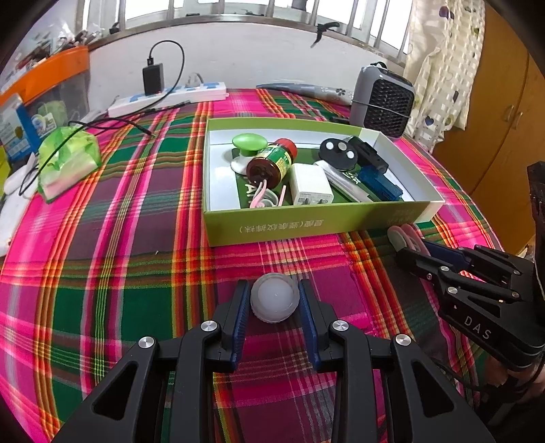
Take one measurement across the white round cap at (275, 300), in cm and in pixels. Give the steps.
Actual span ≈ 2.9 cm
Endpoints: (275, 272), (275, 323)
Span in the image = 323 - 272 = 51 px
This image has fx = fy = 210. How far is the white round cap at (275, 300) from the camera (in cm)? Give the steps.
Depth = focal length · actual span / span in the image = 210 · 2.9 / 51 = 11.9 cm
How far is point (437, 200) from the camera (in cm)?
18.0
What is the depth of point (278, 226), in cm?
13.9
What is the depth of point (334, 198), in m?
0.19
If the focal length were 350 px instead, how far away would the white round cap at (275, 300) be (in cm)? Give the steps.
Depth = focal length · actual span / span in the image = 350 · 2.9 / 51 = 19.9 cm
